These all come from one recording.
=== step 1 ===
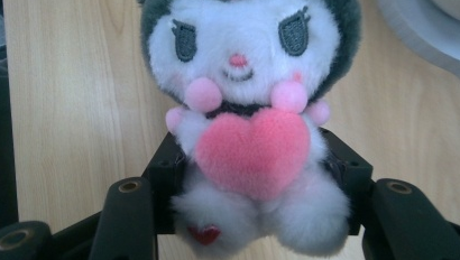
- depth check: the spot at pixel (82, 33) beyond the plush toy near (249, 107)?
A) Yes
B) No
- A)
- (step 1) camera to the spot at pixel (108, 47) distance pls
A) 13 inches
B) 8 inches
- B)
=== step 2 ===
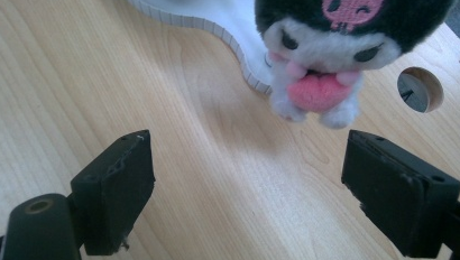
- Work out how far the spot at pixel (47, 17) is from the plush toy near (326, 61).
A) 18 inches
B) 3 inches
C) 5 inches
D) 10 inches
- D)
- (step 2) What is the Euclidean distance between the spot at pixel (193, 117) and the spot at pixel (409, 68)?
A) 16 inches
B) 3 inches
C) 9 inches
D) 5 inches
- C)
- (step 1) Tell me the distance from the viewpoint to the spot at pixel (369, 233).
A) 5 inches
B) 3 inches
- B)
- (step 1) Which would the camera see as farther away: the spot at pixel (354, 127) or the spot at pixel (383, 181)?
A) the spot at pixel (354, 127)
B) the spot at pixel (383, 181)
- A)
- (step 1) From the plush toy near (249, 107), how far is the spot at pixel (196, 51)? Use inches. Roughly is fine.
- 1 inch
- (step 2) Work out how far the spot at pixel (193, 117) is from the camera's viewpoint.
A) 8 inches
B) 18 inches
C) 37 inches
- A)
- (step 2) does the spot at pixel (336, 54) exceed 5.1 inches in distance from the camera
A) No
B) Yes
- A)
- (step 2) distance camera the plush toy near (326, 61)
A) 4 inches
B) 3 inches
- A)
